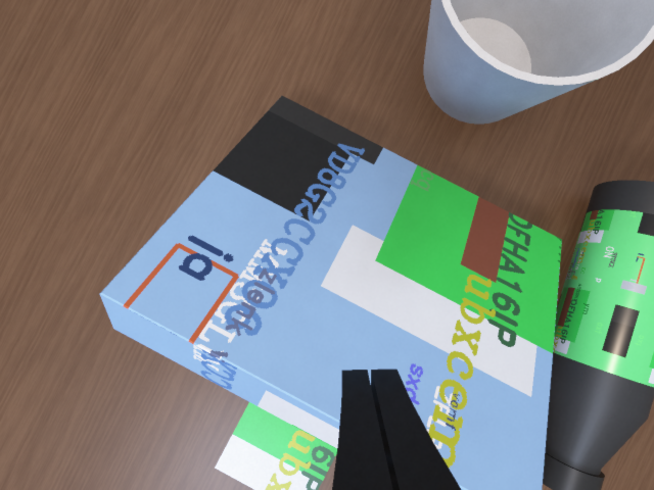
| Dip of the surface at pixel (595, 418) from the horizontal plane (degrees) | 29 |
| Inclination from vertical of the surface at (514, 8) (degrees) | 10 |
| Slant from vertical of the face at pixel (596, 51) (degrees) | 9 |
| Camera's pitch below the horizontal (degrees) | 87 |
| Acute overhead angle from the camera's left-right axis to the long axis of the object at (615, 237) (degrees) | 72 |
